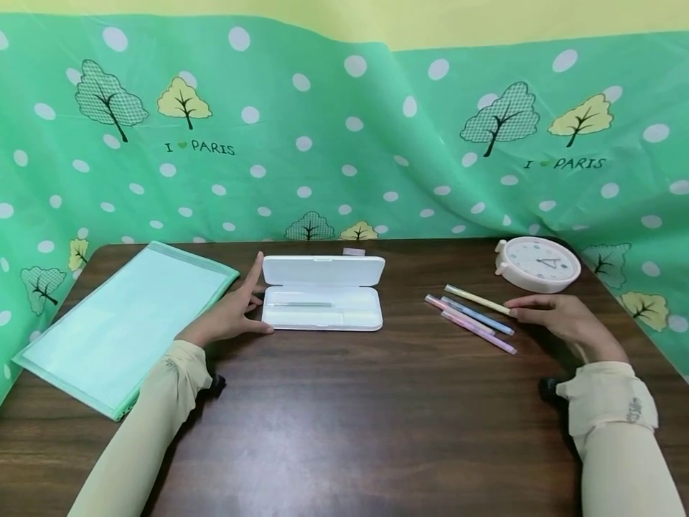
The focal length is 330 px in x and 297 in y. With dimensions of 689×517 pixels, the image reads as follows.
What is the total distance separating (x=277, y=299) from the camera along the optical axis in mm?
590

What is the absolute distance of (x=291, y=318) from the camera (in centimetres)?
56.9

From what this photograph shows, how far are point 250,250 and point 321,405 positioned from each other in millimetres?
379

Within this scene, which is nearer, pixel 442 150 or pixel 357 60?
pixel 357 60

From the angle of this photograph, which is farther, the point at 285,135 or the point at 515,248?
the point at 515,248

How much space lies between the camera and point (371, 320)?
1.896 feet

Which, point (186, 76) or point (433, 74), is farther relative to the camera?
point (433, 74)

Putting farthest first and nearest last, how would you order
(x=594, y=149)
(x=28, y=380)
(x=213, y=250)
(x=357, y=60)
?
(x=213, y=250) → (x=594, y=149) → (x=28, y=380) → (x=357, y=60)

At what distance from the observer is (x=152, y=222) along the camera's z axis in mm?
630

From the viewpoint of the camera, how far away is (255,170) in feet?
1.820

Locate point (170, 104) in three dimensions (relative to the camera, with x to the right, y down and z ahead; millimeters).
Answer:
(-253, -250, 454)

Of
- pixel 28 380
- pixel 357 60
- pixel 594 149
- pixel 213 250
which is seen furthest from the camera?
pixel 213 250

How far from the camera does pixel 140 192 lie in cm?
57.0

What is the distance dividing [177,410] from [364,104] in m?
0.503

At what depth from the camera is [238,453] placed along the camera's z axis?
0.419 m

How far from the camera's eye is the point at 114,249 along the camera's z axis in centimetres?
66.1

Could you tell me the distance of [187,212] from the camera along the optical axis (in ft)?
2.021

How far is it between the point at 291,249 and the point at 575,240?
55.9 centimetres

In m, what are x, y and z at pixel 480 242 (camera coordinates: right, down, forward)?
(0.281, -0.038, 0.769)

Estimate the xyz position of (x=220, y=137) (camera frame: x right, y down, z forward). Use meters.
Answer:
(-0.194, -0.211, 0.502)

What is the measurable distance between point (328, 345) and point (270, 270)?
0.182 metres

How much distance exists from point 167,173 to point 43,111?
0.630ft

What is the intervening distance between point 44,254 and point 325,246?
0.545 meters
